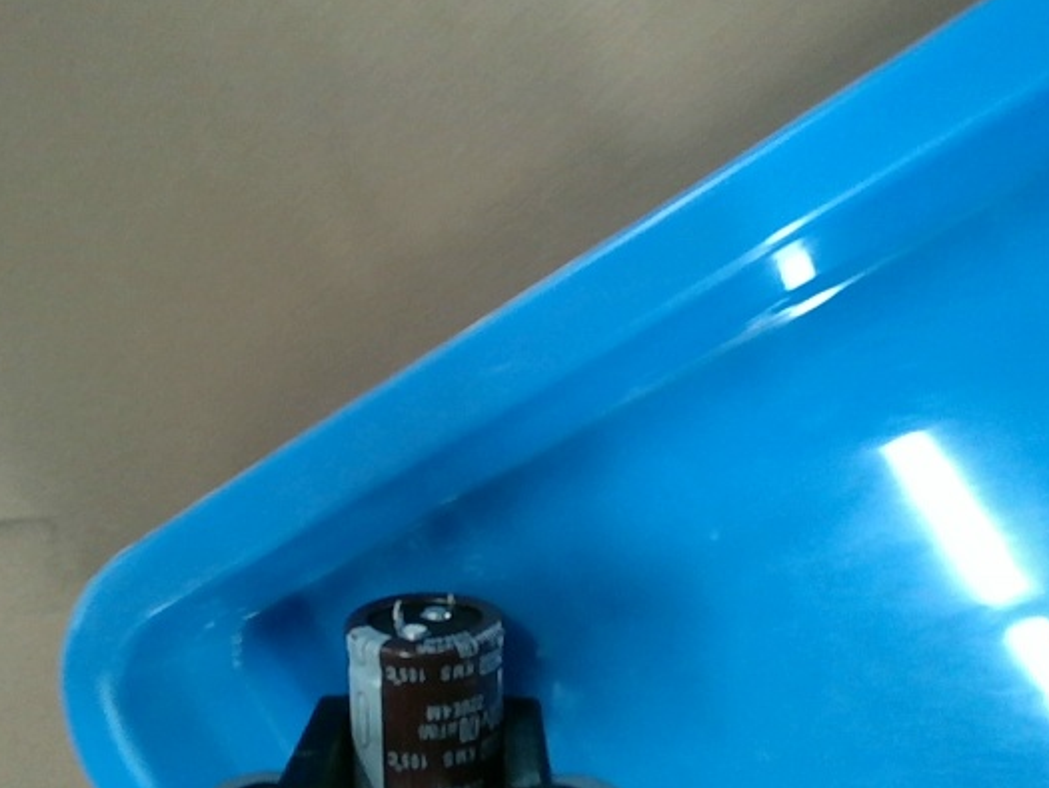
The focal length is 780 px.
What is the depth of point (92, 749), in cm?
15.6
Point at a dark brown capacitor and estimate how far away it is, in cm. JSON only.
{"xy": [424, 707], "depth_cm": 13.5}
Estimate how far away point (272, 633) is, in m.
0.169
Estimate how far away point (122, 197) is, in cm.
16.7
